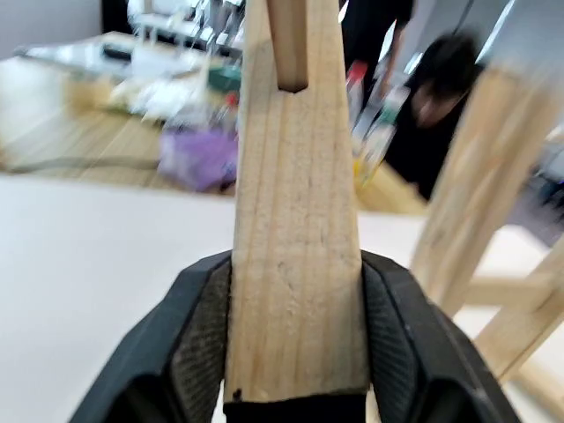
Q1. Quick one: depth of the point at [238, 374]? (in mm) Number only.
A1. 74

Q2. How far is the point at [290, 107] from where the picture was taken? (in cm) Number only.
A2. 10.3

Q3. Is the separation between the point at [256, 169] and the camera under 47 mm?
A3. no

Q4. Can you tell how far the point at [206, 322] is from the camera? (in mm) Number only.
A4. 67

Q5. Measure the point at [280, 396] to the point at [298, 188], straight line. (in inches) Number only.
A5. 2.5

